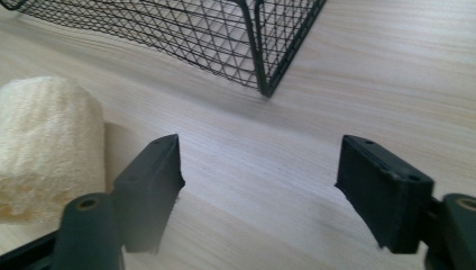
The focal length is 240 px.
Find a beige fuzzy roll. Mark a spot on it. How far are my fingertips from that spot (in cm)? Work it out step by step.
Where the fingertips would meet: pixel (256, 149), depth ≈ 11.2 cm
Beige fuzzy roll: pixel (52, 122), depth ≈ 13.9 cm
Ahead = object depth − fingertip depth = 13.9 − 11.2 = 2.7 cm
Right of the fingertips ≈ -11.5 cm
Down from the fingertips ≈ -1.4 cm
Straight-line distance = √(ahead² + right² + down²) = √(2.7² + (-11.5)² + (-1.4)²) = 11.9 cm
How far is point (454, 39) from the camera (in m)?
0.17
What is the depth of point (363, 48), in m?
0.18
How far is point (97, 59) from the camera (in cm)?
24.0
